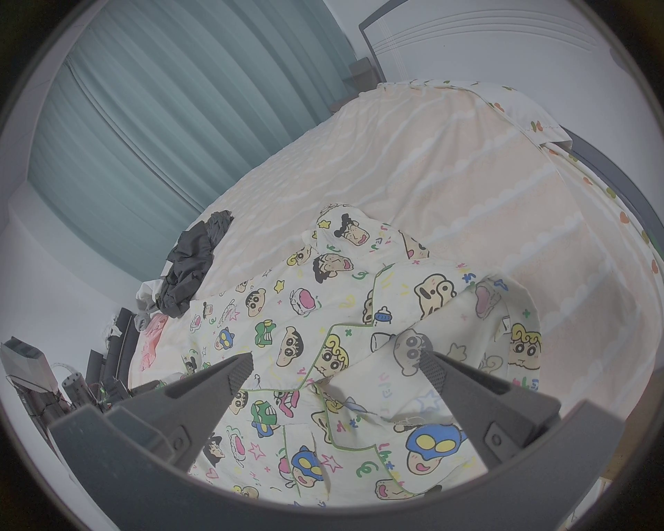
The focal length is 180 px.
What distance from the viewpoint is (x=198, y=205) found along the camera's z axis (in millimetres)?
1333

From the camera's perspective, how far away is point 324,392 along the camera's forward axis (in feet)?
0.548

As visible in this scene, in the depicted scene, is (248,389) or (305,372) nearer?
(305,372)

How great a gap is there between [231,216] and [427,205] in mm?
695

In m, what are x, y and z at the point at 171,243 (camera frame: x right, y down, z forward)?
(-1.669, -0.235, 1.459)

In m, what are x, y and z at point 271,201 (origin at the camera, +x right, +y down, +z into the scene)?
(-0.189, -0.203, 0.530)

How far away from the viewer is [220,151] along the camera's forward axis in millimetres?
1085

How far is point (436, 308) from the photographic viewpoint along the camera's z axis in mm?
152

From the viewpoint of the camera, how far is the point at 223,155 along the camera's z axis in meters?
1.110

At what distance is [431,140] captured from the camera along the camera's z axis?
0.734 ft

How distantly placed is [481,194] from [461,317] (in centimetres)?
16.8

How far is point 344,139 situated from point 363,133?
3.27 inches

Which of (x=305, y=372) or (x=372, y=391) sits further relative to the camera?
(x=305, y=372)

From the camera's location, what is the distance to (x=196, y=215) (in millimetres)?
1380

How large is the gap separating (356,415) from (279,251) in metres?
0.307

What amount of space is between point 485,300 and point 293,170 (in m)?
0.667

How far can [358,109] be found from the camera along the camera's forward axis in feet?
1.451

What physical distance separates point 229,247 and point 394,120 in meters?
0.557

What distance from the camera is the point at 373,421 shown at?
0.133 m

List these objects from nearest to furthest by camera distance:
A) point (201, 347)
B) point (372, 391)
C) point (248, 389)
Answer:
1. point (372, 391)
2. point (248, 389)
3. point (201, 347)

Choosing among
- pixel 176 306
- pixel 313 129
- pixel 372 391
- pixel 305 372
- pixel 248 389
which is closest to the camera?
pixel 372 391

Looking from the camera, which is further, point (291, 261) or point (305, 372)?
point (291, 261)

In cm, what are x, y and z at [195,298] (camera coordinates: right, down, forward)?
(-42.1, 10.0, 46.7)
